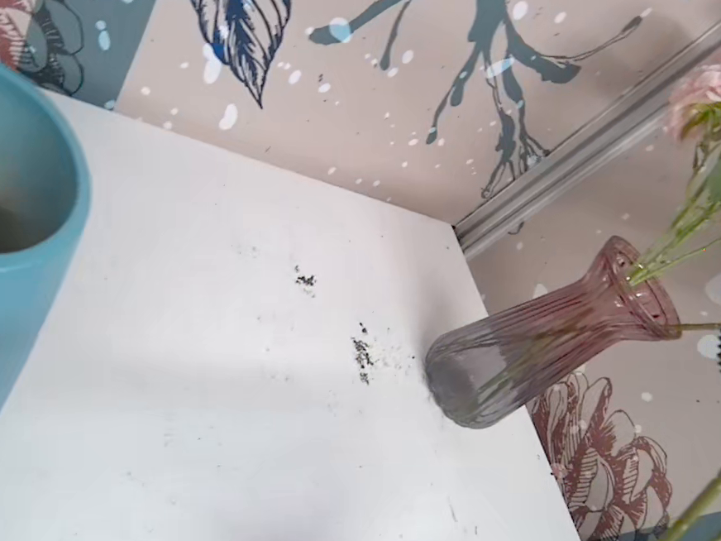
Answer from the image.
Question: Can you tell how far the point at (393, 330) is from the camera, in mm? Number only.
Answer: 629

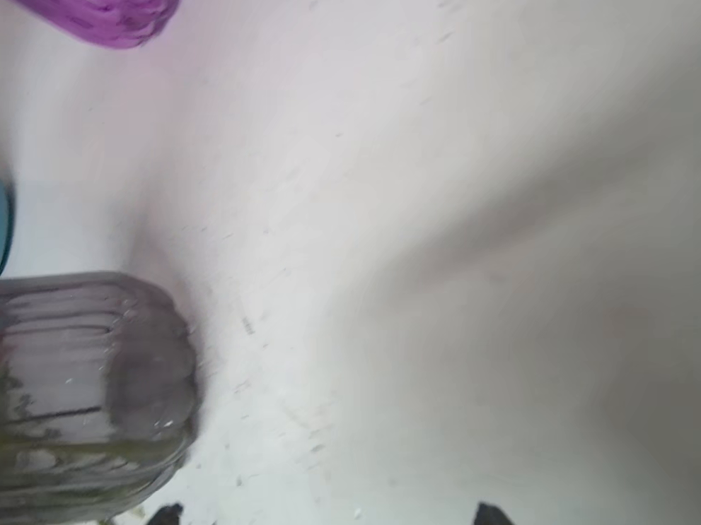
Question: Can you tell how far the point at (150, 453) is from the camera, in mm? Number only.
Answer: 189

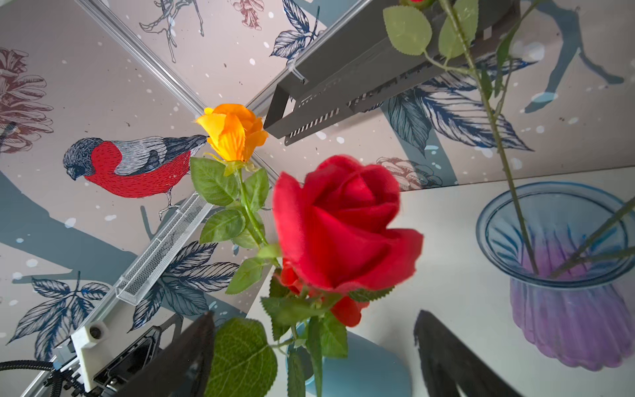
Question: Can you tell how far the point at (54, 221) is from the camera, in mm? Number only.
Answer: 558

